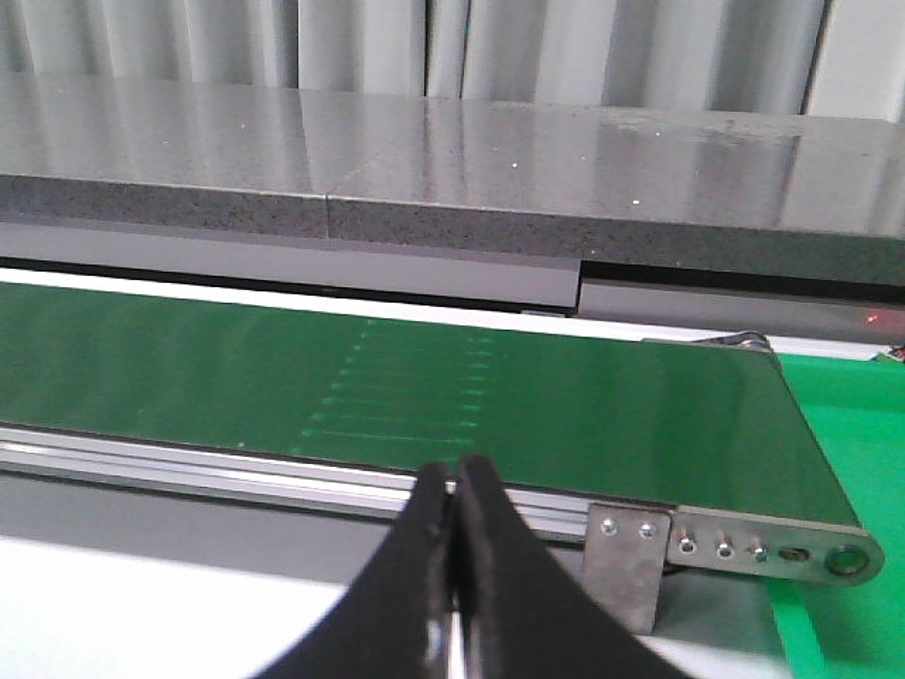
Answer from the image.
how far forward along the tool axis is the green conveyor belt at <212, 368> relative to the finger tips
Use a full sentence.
Along the gripper's pointing direction, the green conveyor belt at <212, 368> lies ahead of the fingertips by 0.249 m.
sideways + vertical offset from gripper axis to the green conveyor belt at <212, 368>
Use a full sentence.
The alignment correction needed for the green conveyor belt at <212, 368> in the gripper frame is 0.133 m to the left and 0.086 m down.
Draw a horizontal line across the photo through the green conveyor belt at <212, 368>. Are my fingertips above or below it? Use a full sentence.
The fingertips appear below the green conveyor belt at <212, 368> in the photo.
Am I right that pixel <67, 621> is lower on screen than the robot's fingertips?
Yes.
